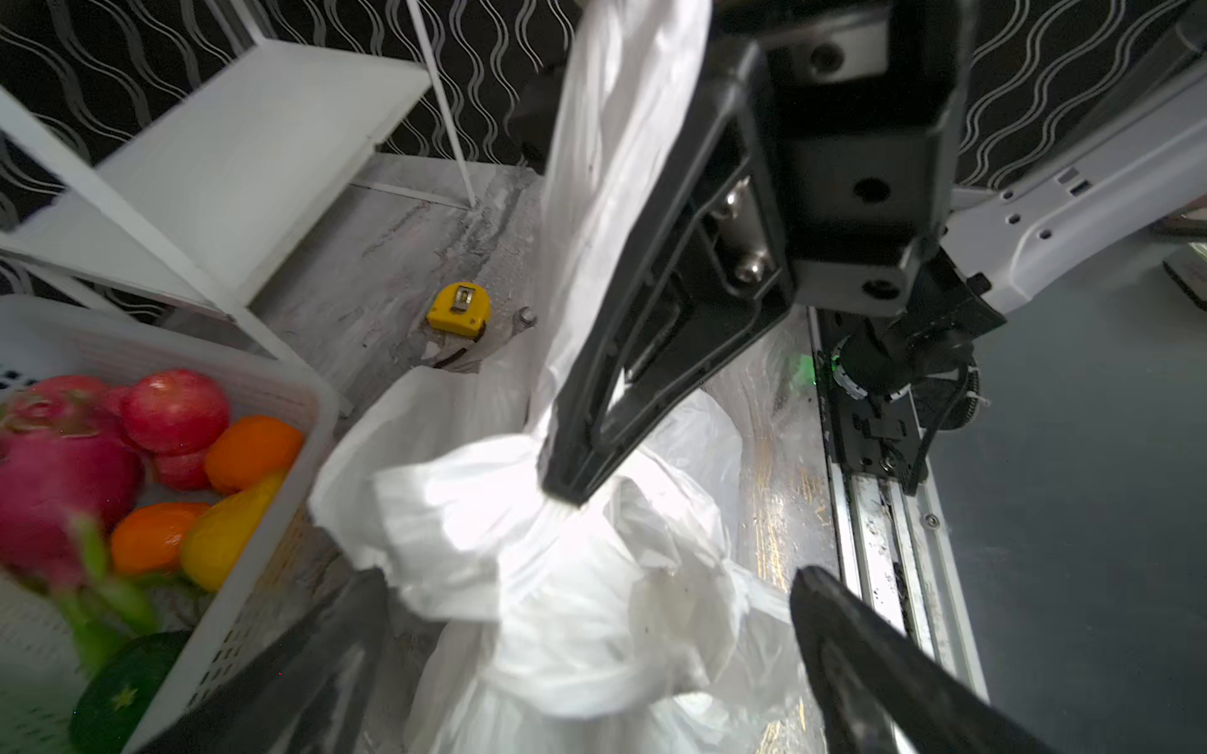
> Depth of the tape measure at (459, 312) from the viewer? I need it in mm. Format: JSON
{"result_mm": 442}
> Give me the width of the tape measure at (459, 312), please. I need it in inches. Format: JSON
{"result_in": 2.4}
